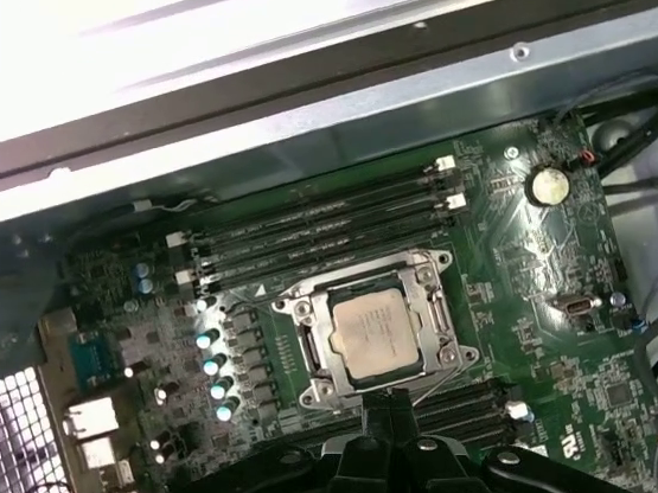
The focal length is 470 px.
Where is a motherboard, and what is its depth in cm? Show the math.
Position in the image: (449, 270)
Edges: (115, 414), (629, 299)
Size in the image = sqrt((629 - 115)^2 + (414 - 299)^2) = 527 px
True size: about 28.2 cm
Distance = focal length * true size / size in the image = 470 * 28.2 / 527 = 25.1 cm
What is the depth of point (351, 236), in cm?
26.0
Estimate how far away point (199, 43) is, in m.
0.286
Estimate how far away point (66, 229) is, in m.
0.205
